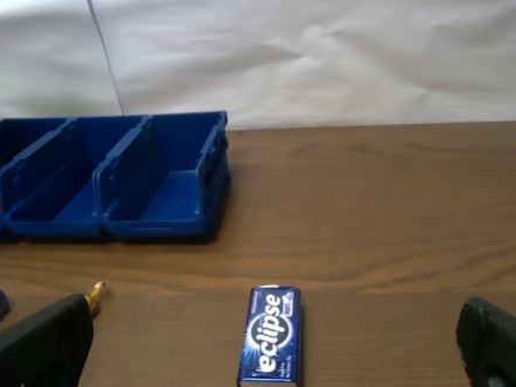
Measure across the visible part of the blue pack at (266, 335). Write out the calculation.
True span ≈ 3.8 cm
Edge pixels: (244, 335), (301, 337)
Apparent span = √((301 − 244)² + (337 − 335)²) = 57 px
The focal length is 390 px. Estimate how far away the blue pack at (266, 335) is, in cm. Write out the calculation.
Distance = focal length × true span / apparent span = 390 × 3.8 / 57 = 26.0 cm
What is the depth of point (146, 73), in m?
0.57
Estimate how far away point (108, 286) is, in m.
0.34
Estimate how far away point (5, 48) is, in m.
0.57
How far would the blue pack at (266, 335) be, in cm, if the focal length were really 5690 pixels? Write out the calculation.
Distance = focal length × true span / apparent span = 5690 × 3.8 / 57 = 379.3 cm
